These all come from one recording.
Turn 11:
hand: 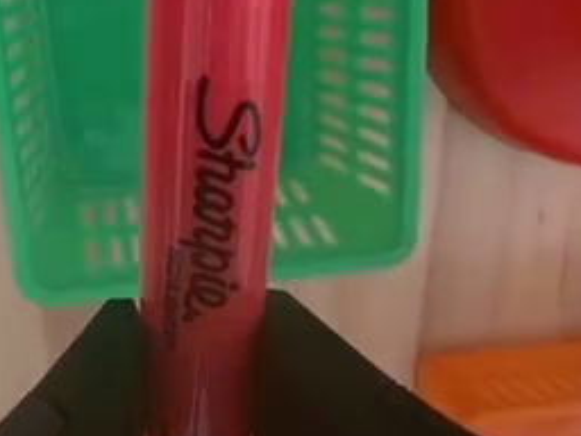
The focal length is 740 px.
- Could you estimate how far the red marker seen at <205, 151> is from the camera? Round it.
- about 8 centimetres
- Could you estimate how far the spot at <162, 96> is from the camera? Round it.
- about 8 centimetres
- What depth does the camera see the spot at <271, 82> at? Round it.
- about 8 centimetres
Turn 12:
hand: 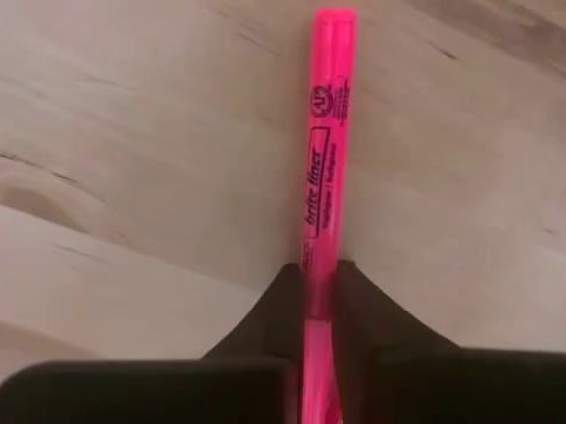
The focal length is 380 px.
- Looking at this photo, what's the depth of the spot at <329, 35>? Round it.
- about 8 centimetres
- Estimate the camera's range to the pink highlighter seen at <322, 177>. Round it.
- about 9 centimetres
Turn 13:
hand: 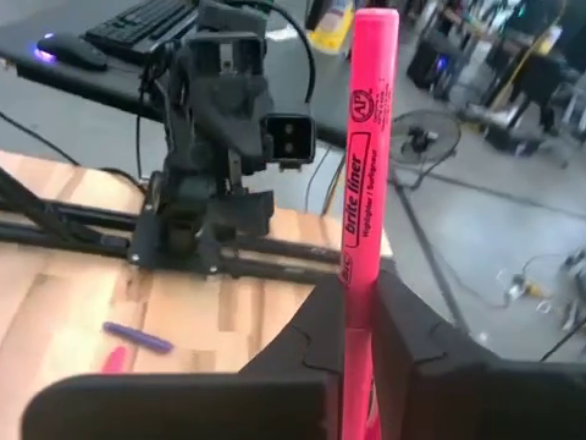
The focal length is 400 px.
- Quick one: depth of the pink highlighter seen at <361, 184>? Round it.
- about 9 centimetres
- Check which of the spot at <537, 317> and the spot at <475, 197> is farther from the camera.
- the spot at <475, 197>
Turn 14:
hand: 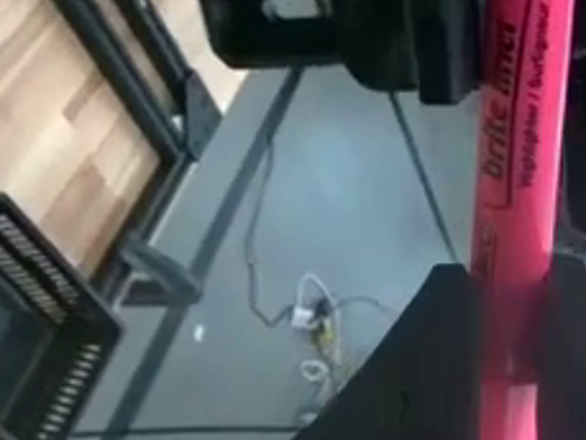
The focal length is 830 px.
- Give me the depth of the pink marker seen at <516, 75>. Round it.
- about 9 centimetres
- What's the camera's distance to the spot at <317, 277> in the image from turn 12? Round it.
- about 10 centimetres
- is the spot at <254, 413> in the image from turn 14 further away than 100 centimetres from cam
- yes
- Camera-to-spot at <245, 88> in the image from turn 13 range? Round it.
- about 29 centimetres
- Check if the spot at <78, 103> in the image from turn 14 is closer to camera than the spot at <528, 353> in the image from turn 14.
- no
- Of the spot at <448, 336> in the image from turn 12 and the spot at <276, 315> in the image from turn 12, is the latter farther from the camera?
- no
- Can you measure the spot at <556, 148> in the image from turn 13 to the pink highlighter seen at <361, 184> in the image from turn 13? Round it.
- about 601 centimetres
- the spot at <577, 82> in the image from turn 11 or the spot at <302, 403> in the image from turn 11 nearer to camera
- the spot at <302, 403> in the image from turn 11
